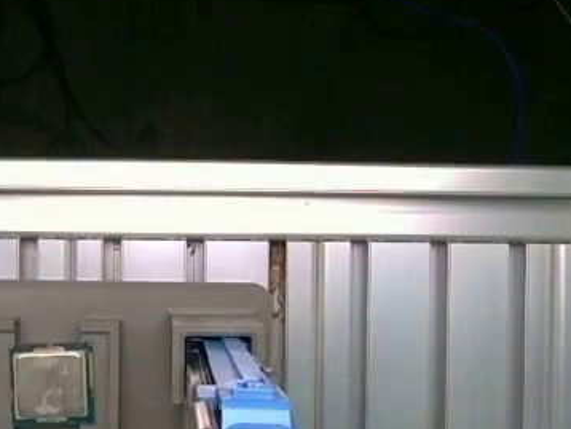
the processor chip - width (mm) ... 34
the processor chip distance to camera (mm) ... 279
